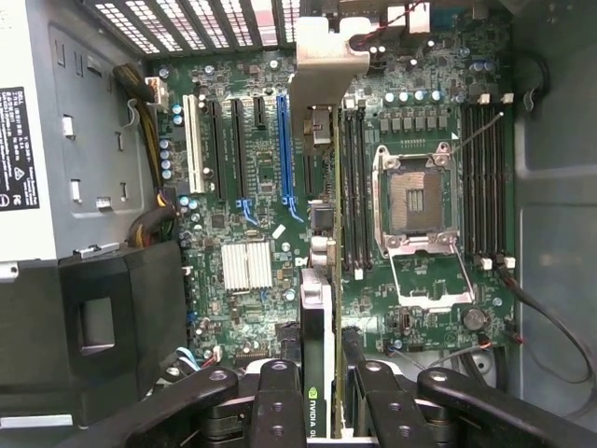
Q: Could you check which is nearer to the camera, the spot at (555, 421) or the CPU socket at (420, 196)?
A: The spot at (555, 421).
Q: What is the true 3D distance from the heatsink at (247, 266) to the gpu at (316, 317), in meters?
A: 0.215 meters.
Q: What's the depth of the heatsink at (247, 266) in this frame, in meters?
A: 0.341 meters.
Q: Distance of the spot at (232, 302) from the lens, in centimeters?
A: 34.7 centimeters.
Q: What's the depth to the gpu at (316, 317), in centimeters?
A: 13.3 centimeters.
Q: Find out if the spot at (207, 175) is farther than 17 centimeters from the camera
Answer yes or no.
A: Yes.
